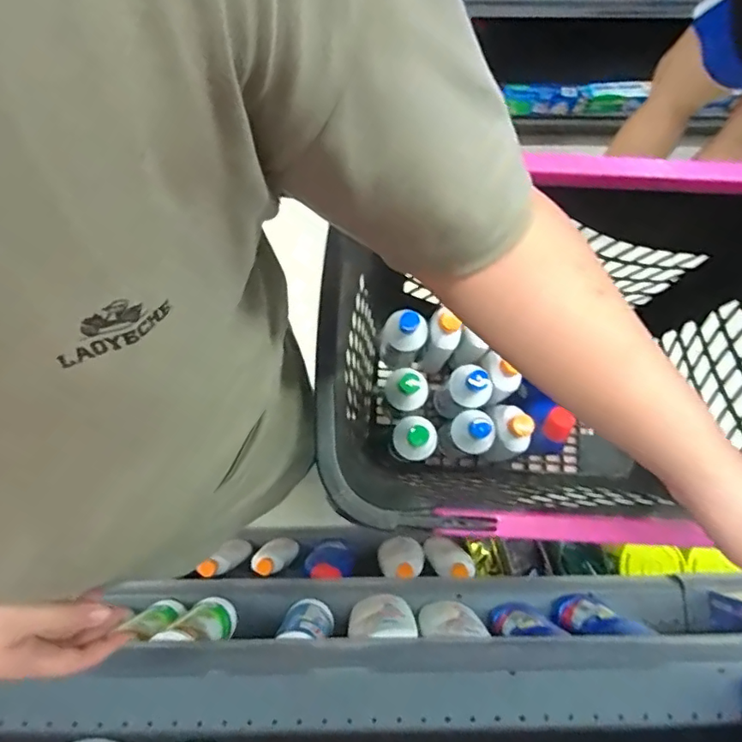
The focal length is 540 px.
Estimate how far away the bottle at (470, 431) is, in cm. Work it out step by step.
Edges: (438, 433), (495, 433)
Actual span: about 8.8 cm
Apparent span = 495 - 438 = 57 px
Distance = focal length * actual span / apparent span = 540 * 8.8 / 57 = 83.4 cm
